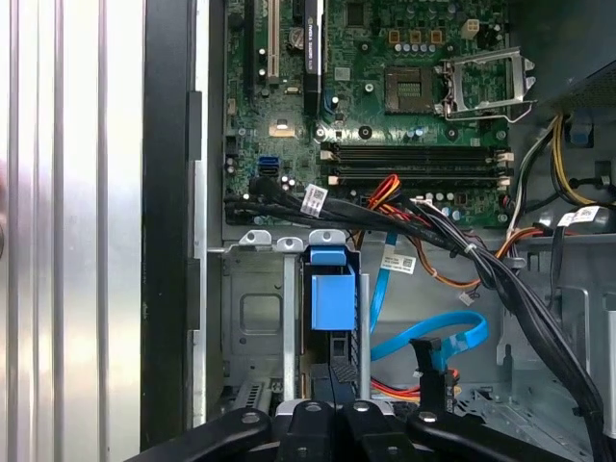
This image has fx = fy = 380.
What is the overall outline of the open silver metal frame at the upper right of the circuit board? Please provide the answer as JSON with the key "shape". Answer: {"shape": "roughly rectangular"}
Could you estimate how far point (285, 195) is from the camera in m? Answer: About 0.262 metres
the depth at point (163, 256) in m? Answer: About 0.165 metres
I'm trying to tell which is farther from the camera, point (468, 442) or point (182, 94). Answer: Point (182, 94)
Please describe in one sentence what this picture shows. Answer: The picture shows the inside of an open computer case from above, with a green circuit board, bundled cables and a metal drive bay, and part of a black gripper at the bottom edge.
distance from point (377, 142) to the point at (333, 298) in m? Answer: About 0.189 metres
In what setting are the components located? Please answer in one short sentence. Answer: The components are inside an open metal computer case.
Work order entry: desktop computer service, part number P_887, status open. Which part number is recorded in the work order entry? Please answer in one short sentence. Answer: The recorded part number is P_887.
